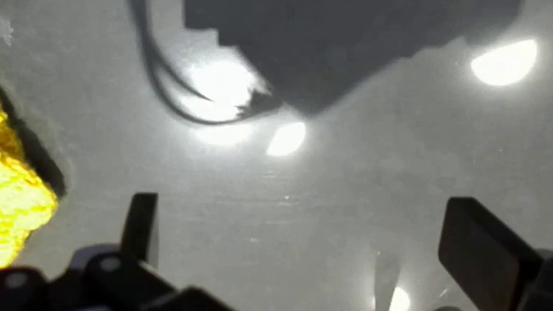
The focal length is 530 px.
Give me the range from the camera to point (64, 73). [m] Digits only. 0.313
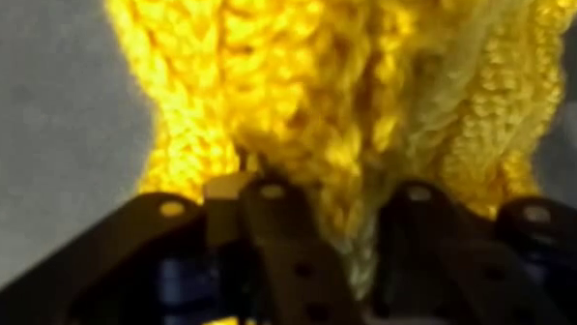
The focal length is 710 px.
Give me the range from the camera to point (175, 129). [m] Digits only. 0.150
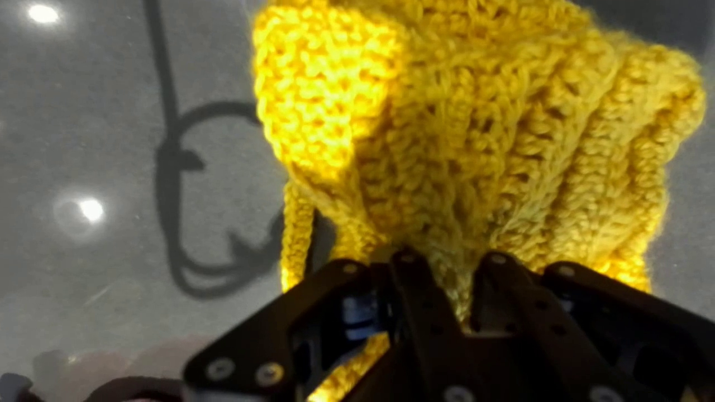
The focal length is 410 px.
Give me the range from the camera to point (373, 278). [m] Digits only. 0.124
